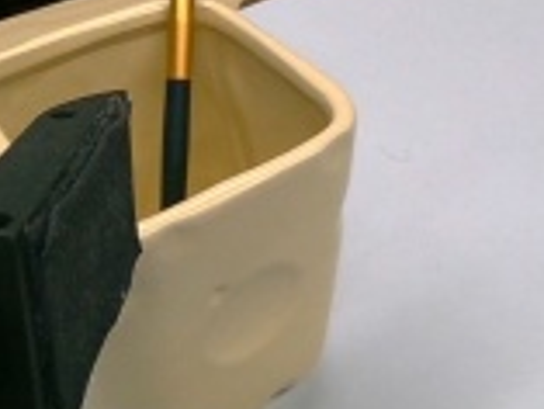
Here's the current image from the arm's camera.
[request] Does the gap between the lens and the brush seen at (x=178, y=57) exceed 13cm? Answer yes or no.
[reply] Yes.
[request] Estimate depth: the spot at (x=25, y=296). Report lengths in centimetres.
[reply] 7.3
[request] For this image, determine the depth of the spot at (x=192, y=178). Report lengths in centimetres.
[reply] 25.6
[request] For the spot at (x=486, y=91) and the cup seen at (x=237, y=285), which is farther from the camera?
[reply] spot at (x=486, y=91)
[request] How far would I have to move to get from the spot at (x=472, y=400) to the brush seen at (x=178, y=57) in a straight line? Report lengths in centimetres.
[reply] 15.0
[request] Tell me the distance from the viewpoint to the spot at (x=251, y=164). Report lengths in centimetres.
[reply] 24.5
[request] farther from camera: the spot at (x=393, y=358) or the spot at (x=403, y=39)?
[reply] spot at (x=403, y=39)
